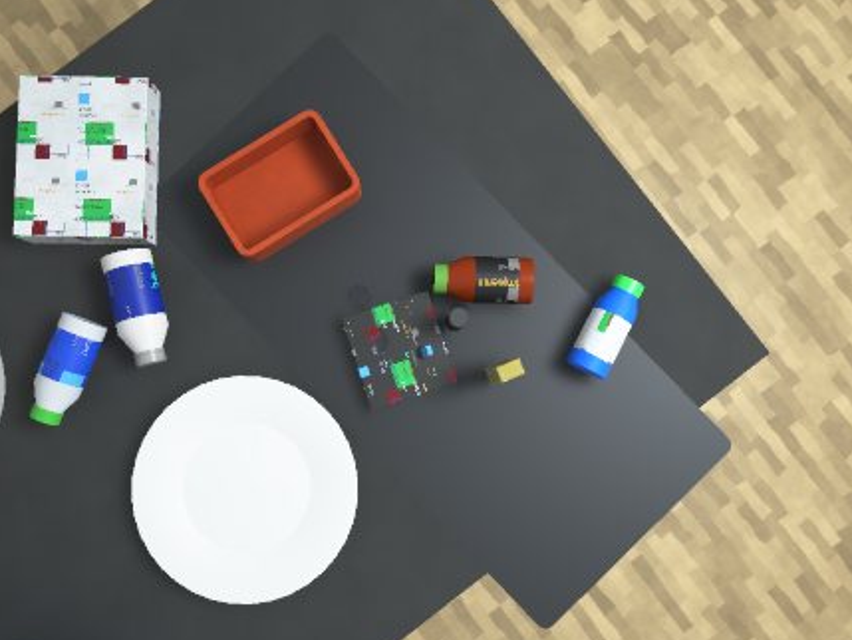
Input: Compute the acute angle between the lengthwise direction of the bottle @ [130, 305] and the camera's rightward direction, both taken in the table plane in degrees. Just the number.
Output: 76
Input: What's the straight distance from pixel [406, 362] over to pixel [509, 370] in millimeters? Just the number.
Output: 125
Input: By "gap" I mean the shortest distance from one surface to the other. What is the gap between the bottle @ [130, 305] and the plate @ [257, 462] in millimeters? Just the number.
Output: 39
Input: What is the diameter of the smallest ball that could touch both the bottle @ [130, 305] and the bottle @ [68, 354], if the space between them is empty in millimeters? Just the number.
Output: 12
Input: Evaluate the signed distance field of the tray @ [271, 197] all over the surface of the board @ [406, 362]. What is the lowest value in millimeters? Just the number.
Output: 98
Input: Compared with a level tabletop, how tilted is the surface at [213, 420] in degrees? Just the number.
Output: 17
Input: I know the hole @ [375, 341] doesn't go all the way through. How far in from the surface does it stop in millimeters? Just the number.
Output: 6
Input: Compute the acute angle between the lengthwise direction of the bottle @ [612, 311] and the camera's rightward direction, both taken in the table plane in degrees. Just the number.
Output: 62
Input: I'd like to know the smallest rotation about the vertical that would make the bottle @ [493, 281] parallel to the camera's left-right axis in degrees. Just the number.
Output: 1
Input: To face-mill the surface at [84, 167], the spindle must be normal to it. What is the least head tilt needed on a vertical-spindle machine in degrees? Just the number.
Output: 0
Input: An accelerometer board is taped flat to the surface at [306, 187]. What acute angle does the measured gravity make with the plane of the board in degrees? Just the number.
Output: 90
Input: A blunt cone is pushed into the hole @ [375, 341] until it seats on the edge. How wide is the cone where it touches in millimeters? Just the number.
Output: 26
